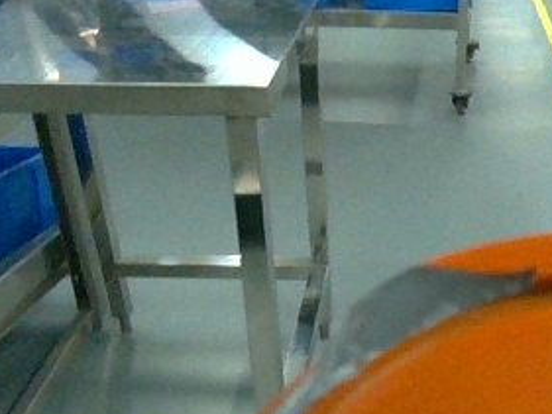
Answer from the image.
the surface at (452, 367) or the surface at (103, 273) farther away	the surface at (103, 273)
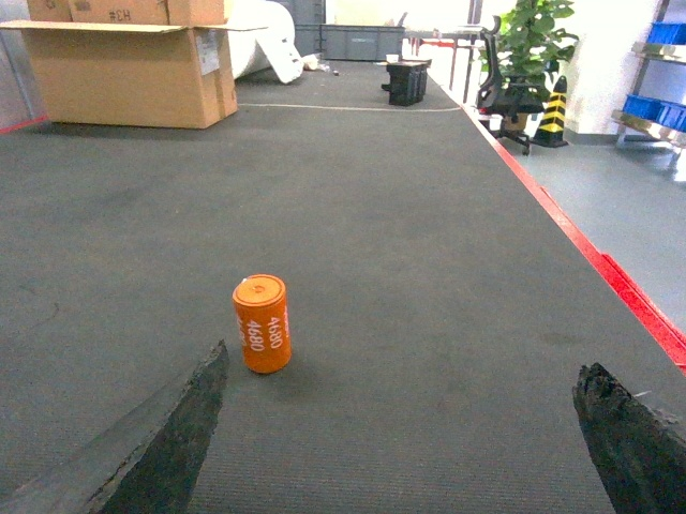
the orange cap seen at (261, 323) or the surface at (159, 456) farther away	the orange cap seen at (261, 323)
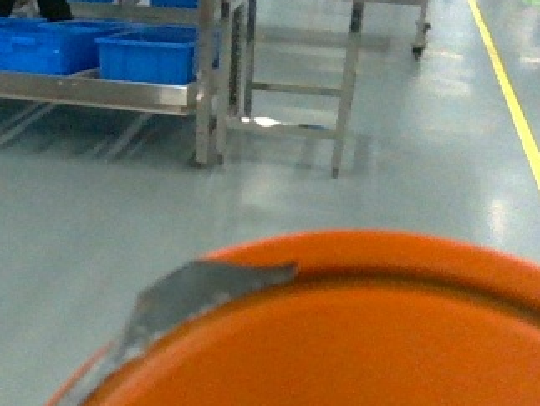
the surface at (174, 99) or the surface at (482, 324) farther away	the surface at (174, 99)
